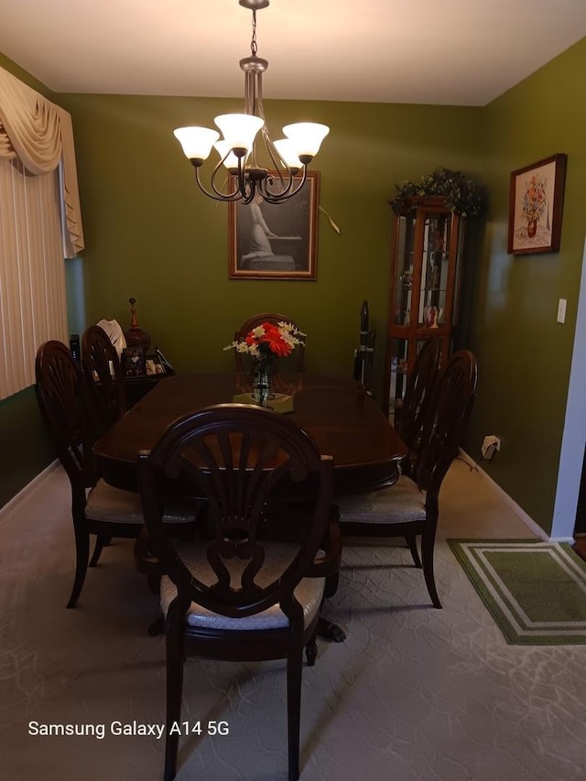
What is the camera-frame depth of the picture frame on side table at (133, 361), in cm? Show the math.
Edge pixels: (134, 346), (134, 377)
True size across the view ≈ 19.7 cm
Size in pixels = 377 - 346 = 31 px
Focal length ≈ 580 px
Distance from the camera = focal length * true size / size in pixels = 580 * 19.7 / 31 = 368.6 cm
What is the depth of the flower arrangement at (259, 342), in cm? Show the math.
Edge pixels: (223, 348), (305, 342)
True size across the view ≈ 32.7 cm
Size in pixels = sqrt((305 - 223)^2 + (348 - 342)^2) = 82 px
Distance from the camera = focal length * true size / size in pixels = 580 * 32.7 / 82 = 231.3 cm
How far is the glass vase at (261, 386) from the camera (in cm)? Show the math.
Edge pixels: (262, 359), (262, 407)
True size across the view ≈ 20.1 cm
Size in pixels = 407 - 359 = 48 px
Distance from the camera = focal length * true size / size in pixels = 580 * 20.1 / 48 = 242.9 cm
